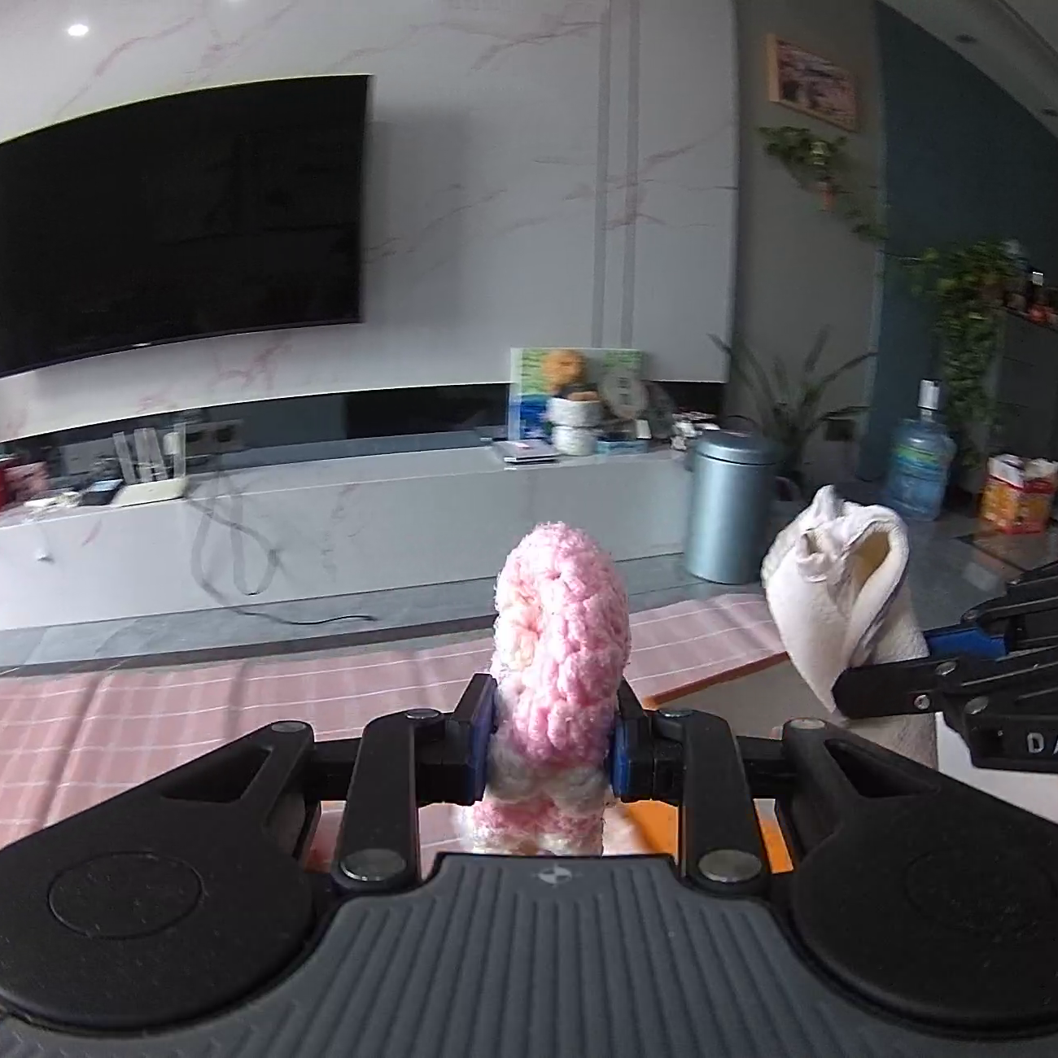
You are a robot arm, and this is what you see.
Q: Ignore everything else; how wide is the grey bin? No need to be exact. Don't use digits.
A: Two hundred twenty millimetres
Q: What is the length of the grey bin at its widest or tallest, whichever is longer? No need to be exact. Don't use digits.
A: Four hundred eighteen millimetres
Q: Which lies at the greater depth: the TV or the pink checked cloth?
A: The TV
